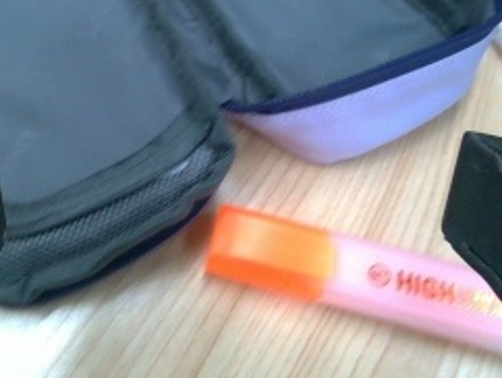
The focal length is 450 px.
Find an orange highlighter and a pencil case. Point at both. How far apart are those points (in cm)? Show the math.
Orange highlighter: at (403, 287), depth ≈ 14.7 cm
Pencil case: at (104, 28), depth ≈ 16.9 cm
Difference in the image plane ≈ 13.7 cm
Depth difference = 16.9 − 14.7 = 2.2 cm
Total distance = √(difference in the image plane² + depth difference²) = √(13.7² + 2.2²) = 13.9 cm
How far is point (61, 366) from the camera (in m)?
0.14
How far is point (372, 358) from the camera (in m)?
0.15
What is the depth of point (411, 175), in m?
0.18
